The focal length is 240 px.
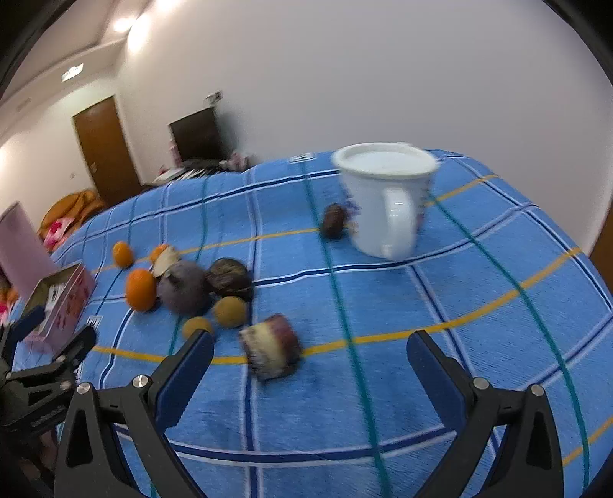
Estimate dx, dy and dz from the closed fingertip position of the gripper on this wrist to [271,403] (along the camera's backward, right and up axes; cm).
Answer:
(-0.6, -2.6, -5.6)

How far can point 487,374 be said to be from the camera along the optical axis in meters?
0.119

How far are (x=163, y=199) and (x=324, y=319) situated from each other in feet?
1.070

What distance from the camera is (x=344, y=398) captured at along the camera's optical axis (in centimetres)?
13.2

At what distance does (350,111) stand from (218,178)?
1006 millimetres

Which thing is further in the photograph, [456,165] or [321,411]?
[456,165]

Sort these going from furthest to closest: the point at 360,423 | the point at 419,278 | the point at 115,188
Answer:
the point at 115,188, the point at 419,278, the point at 360,423

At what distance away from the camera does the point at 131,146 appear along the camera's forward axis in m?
2.933

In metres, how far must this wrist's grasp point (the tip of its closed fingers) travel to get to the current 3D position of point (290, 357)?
0.033

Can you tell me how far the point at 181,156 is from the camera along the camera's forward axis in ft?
6.174

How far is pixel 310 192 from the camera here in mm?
302

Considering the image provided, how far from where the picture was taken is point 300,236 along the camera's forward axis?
0.916 ft

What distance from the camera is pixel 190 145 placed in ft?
5.588

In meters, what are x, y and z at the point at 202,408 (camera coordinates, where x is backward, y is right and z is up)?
(-0.134, -0.077, -0.104)

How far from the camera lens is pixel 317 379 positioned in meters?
0.144

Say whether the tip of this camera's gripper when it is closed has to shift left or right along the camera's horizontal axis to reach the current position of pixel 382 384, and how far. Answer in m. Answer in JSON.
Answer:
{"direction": "right", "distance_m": 0.047}

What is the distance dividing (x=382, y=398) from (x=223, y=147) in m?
1.873

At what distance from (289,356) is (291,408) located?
0.116 ft

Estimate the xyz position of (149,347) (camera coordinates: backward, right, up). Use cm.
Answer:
(-17.7, -15.3, -8.0)

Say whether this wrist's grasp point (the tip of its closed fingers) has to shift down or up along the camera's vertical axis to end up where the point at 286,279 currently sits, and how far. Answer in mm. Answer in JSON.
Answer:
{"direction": "up", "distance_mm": 22}

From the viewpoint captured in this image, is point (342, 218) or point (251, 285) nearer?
point (251, 285)

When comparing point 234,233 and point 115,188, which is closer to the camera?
point 234,233

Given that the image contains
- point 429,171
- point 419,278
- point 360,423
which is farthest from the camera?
point 419,278

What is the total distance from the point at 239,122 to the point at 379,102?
103.7cm

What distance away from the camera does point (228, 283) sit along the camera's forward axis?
0.637 feet

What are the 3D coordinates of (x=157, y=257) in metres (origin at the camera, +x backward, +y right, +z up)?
(-0.245, -0.184, 0.008)

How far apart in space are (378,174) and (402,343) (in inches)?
5.06
